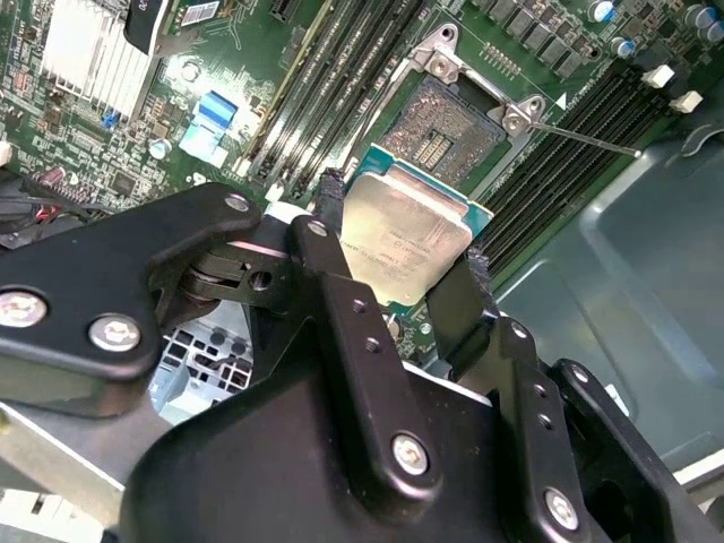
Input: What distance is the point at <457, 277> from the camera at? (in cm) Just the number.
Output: 14.7
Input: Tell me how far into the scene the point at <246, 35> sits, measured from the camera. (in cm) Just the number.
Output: 20.8
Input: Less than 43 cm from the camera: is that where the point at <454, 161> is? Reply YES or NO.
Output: YES
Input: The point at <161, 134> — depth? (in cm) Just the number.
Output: 23.2
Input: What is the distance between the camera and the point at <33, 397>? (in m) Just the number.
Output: 0.056
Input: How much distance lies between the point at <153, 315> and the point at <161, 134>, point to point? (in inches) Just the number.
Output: 7.7
